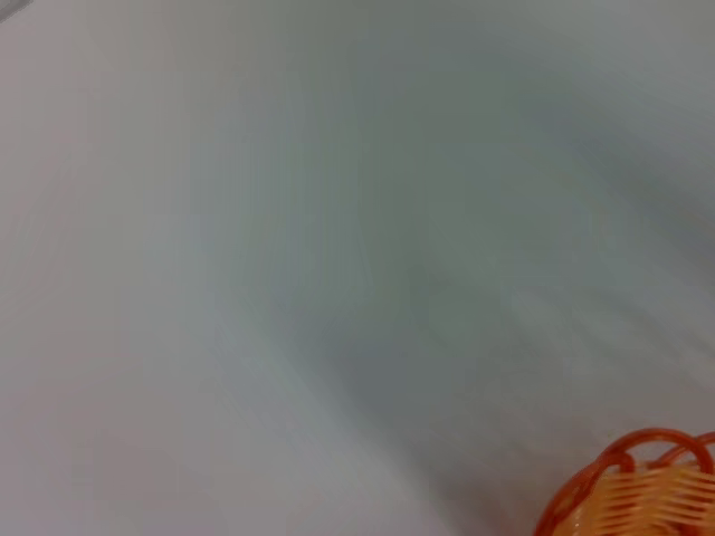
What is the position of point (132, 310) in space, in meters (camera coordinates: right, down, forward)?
(-0.078, 0.014, 0.244)

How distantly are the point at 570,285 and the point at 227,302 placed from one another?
128mm

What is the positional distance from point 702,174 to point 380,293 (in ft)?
0.46

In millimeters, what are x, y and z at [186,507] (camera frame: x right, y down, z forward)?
(-54, 78, 226)

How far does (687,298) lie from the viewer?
0.26 m

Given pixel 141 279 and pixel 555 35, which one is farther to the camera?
pixel 555 35

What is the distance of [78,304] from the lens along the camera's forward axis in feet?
0.80

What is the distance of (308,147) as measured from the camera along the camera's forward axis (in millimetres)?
267

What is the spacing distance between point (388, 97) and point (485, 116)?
4.0 centimetres

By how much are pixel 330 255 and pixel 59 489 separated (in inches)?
4.76

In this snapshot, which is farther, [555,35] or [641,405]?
[555,35]

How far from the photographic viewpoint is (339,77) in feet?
0.91

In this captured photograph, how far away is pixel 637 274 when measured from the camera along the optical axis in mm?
261

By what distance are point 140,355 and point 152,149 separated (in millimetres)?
80

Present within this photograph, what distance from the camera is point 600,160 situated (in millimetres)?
274

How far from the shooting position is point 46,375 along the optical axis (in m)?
0.24

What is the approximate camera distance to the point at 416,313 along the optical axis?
0.25 meters

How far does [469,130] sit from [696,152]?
0.09 metres

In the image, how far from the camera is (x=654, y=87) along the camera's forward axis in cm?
28.6

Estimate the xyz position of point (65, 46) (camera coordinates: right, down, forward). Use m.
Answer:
(-0.114, -0.090, 0.275)
